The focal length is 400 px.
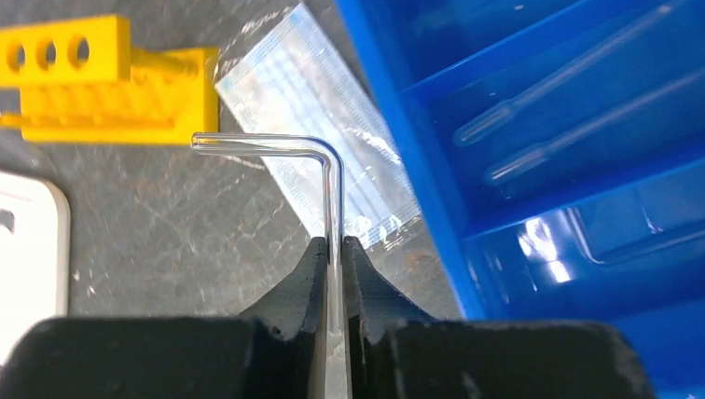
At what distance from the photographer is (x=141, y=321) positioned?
33 mm

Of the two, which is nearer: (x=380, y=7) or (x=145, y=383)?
(x=145, y=383)

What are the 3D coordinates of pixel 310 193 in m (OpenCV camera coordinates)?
(-0.032, -0.005, 0.300)

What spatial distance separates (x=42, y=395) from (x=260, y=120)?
0.293 m

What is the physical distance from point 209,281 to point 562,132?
0.289m

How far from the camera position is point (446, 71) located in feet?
0.660

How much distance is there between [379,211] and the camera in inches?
11.10

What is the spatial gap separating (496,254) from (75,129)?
14.98 inches

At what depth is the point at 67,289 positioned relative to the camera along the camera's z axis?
40.6 cm

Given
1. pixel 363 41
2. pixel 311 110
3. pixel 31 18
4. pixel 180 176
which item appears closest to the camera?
pixel 363 41

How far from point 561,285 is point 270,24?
268 mm

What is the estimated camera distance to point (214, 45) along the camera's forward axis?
0.320 meters

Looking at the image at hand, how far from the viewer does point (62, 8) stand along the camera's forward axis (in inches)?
14.86

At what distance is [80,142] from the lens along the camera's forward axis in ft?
1.257

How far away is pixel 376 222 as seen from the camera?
0.283 metres

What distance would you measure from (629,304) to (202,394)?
27.2 centimetres

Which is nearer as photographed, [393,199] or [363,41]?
[363,41]

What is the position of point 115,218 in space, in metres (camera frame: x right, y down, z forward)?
(-0.227, 0.018, 0.377)

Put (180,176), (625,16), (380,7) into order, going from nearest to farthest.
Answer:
1. (625,16)
2. (380,7)
3. (180,176)

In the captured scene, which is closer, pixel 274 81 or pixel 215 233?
pixel 274 81

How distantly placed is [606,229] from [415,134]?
13.5cm

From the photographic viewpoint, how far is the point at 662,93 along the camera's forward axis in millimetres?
221

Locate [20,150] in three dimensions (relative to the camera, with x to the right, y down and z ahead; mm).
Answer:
(-358, -53, 418)
